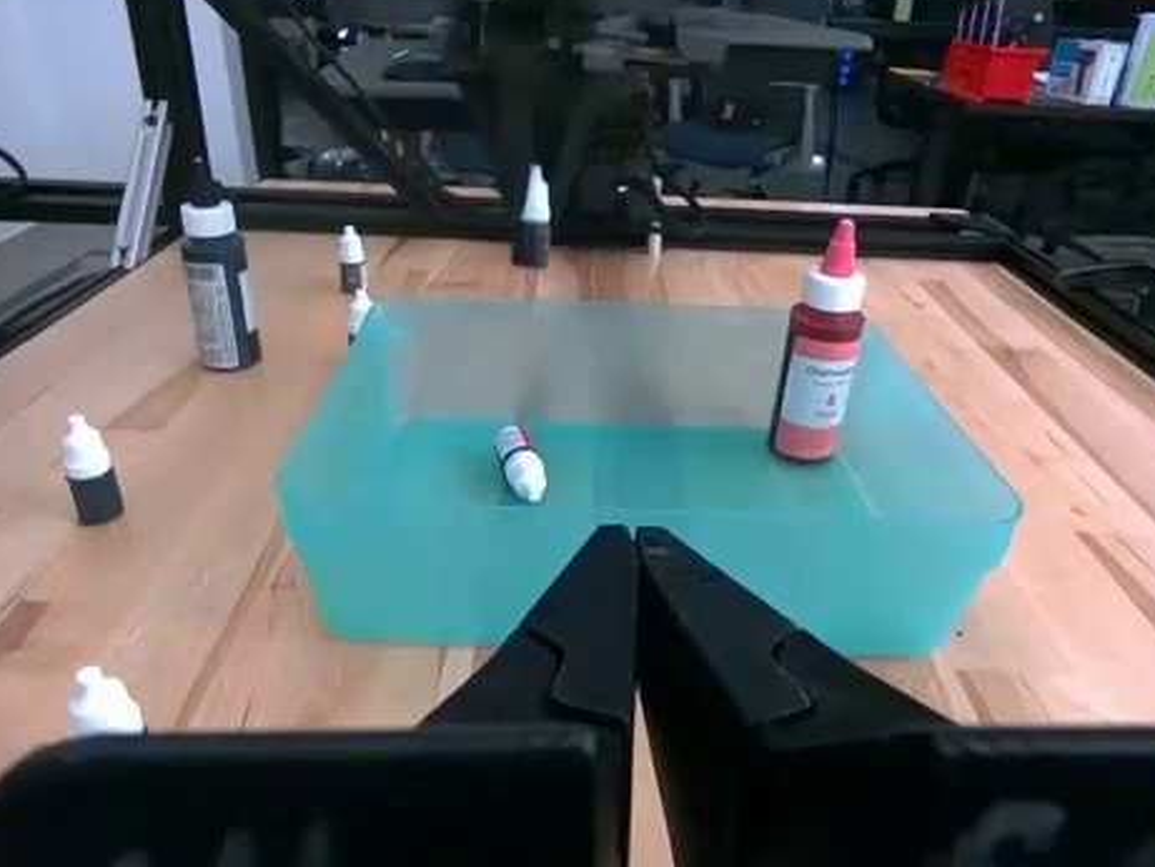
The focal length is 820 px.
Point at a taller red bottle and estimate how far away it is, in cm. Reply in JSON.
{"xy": [825, 344], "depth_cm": 38.1}
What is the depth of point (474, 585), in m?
0.28
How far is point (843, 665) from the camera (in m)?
0.07
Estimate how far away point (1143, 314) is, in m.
0.59
